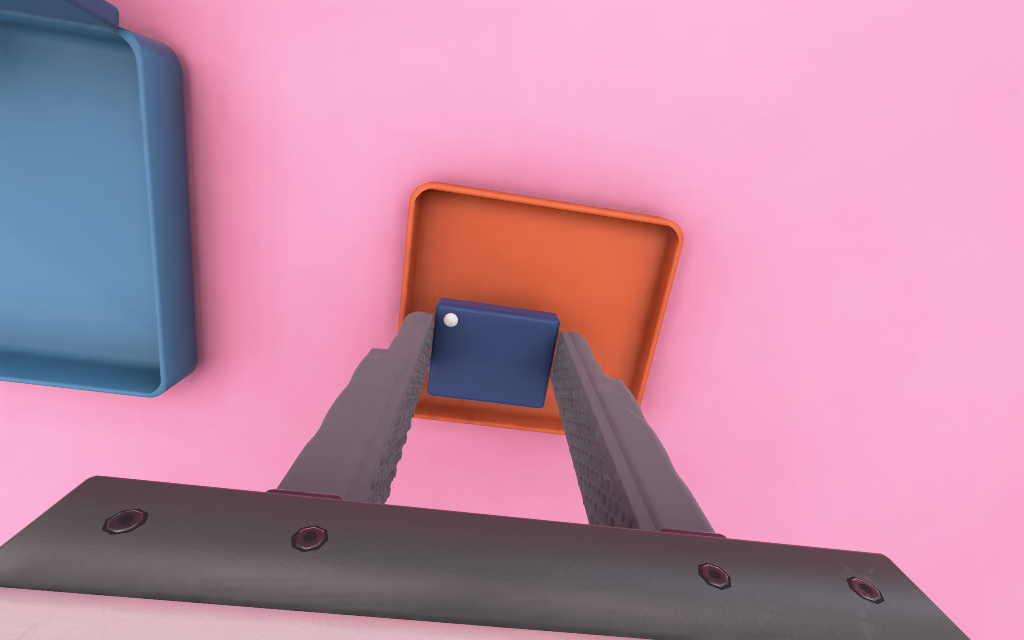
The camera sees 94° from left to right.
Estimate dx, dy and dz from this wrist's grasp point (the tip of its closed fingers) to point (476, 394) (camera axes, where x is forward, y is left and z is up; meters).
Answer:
(0.008, 0.008, -0.021)

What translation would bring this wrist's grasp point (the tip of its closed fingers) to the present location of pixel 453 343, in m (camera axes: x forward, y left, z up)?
(0.000, 0.018, 0.002)

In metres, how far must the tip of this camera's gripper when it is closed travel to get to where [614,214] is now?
0.083

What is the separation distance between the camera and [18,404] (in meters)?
0.262

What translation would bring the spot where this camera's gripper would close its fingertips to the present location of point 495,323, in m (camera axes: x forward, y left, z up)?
(-0.002, -0.001, 0.011)

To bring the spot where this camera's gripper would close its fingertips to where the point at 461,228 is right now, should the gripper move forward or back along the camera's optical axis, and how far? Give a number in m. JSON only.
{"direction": "forward", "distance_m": 0.029}

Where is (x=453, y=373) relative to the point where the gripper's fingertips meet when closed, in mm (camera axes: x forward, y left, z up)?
(4, 18, -12)

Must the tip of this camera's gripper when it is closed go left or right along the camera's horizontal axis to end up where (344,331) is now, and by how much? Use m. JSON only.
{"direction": "left", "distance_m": 0.082}

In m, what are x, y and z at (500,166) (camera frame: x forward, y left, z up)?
(0.232, 0.006, 0.075)

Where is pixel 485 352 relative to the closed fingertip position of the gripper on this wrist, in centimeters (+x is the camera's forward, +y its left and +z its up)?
(0.2, 0.4, -0.2)

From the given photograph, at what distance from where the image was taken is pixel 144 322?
0.247 meters

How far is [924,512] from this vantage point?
0.308 m

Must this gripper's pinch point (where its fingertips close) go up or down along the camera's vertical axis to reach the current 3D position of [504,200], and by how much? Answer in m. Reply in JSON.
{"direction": "up", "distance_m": 0.067}

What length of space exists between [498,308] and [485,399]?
1.66 inches

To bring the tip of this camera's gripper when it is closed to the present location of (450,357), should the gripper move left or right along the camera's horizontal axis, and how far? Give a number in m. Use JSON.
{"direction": "left", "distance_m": 0.019}

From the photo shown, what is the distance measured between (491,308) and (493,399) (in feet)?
0.138

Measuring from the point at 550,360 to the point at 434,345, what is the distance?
0.051m

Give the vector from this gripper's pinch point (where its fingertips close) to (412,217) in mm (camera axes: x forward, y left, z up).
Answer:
(11, 38, 59)

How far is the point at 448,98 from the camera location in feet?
0.728

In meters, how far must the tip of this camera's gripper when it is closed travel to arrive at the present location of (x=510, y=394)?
0.024
